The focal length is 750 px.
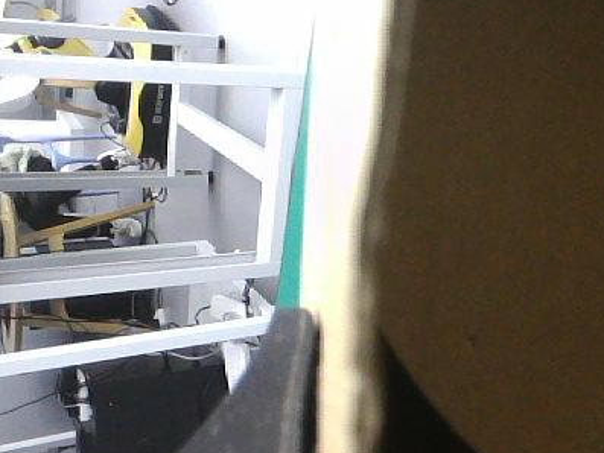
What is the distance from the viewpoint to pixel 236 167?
3928 mm

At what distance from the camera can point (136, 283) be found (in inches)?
107.71

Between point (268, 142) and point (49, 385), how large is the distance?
1.456 m

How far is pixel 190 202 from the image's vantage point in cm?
464.3

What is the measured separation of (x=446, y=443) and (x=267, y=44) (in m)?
3.457

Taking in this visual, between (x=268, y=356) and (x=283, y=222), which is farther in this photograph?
(x=283, y=222)

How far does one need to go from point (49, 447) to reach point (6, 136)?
2502 millimetres

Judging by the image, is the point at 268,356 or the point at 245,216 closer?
the point at 268,356

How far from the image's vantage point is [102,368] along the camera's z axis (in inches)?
120.60

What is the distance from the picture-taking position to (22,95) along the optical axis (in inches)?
208.19

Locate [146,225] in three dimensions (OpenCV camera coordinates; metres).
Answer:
(-1.046, -0.009, 5.135)

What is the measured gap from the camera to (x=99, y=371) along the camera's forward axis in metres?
3.042

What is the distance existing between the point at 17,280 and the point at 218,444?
8.774 ft

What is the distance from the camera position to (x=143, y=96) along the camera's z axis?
475.9 cm

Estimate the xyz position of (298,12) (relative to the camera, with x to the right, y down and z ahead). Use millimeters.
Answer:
(-13, -903, 3116)

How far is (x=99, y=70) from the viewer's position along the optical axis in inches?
93.19

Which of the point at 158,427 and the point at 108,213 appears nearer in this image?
the point at 158,427
